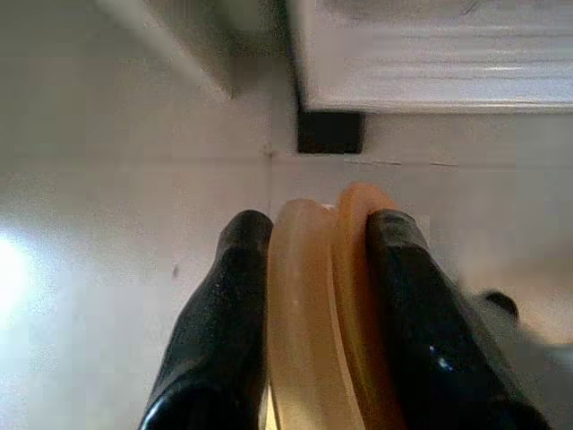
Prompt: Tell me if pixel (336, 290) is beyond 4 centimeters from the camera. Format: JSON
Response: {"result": true}

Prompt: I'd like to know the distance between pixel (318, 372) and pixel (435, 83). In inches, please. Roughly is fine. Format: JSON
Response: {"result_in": 23}

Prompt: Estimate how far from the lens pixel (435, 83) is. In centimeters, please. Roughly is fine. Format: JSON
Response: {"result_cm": 55}

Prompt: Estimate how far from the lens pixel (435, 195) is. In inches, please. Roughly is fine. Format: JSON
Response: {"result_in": 25}

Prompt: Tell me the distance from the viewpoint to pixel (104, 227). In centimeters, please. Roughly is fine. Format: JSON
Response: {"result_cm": 66}

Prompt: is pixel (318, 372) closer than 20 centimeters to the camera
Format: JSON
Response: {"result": true}

